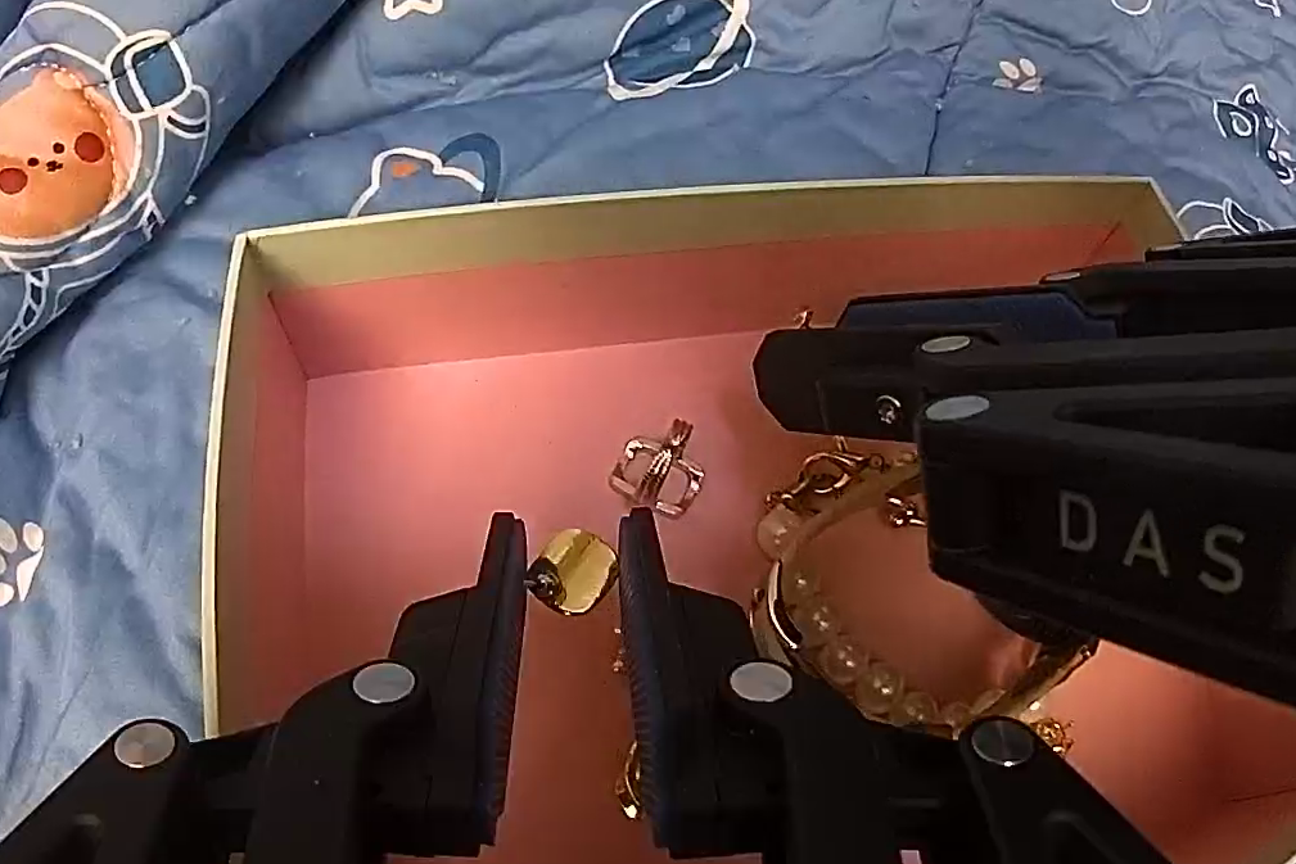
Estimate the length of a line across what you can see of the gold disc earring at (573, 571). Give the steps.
Actual size: about 1.4 cm
Endpoints: (549, 608), (597, 535)
Size in the image = sqrt((597 - 549)^2 + (608 - 535)^2) = 87 px
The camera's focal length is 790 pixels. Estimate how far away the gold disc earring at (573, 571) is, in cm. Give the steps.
Distance = focal length * actual size / size in the image = 790 * 1.4 / 87 = 12.7 cm
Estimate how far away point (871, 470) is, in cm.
15.1
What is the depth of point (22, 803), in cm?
10.1
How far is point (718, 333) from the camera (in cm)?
17.3
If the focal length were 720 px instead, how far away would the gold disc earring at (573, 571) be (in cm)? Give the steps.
Distance = focal length * actual size / size in the image = 720 * 1.4 / 87 = 11.6 cm
